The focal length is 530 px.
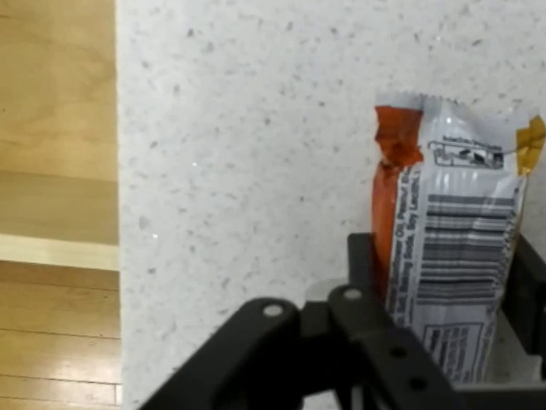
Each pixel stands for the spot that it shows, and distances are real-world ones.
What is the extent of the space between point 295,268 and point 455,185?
0.064m

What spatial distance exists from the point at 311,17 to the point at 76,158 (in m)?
0.224

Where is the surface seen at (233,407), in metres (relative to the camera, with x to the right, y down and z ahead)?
(-0.007, 0.037, 0.099)

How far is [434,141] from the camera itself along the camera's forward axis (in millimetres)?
130

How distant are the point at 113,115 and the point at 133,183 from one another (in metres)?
0.166

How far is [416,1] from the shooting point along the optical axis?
14.5 cm

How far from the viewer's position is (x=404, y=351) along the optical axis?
0.094m

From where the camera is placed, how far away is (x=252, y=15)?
15.1 centimetres

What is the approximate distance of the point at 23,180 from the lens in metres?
0.327

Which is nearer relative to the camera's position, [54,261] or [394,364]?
[394,364]

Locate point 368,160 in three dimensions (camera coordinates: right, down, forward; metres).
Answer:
(0.029, -0.014, 0.161)

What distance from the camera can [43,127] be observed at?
329 millimetres

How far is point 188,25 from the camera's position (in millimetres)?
153

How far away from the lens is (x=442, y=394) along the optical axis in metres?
0.081

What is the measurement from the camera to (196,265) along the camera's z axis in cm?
17.7

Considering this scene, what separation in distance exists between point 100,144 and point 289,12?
20.8 centimetres

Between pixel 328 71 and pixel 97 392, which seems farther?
pixel 97 392

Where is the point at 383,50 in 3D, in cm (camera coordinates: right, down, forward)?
(3.2, -4.4, 15.0)

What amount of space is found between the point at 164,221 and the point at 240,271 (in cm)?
2.9

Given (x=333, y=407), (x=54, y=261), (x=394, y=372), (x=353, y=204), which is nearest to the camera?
(x=394, y=372)

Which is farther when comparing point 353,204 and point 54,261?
point 54,261

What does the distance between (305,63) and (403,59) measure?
1.11 inches

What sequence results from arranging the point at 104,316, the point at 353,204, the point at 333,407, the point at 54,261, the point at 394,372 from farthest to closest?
the point at 104,316, the point at 54,261, the point at 333,407, the point at 353,204, the point at 394,372
